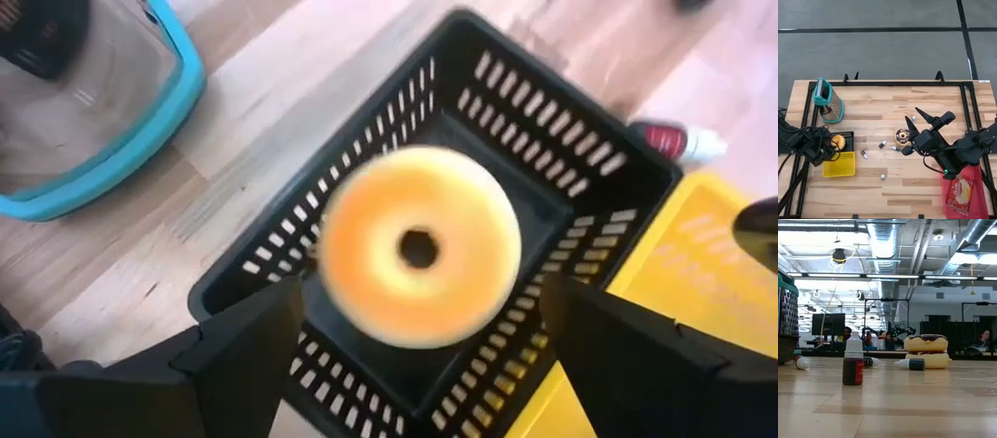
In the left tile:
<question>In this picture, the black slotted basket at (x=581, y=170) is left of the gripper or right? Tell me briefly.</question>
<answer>It's right for the black slotted basket at (x=581, y=170).</answer>
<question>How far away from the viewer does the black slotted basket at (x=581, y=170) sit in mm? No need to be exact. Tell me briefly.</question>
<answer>Roughly 178 mm.</answer>
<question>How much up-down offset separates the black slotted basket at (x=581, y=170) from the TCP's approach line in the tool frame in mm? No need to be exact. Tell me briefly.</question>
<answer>Offset is 17 mm up.</answer>
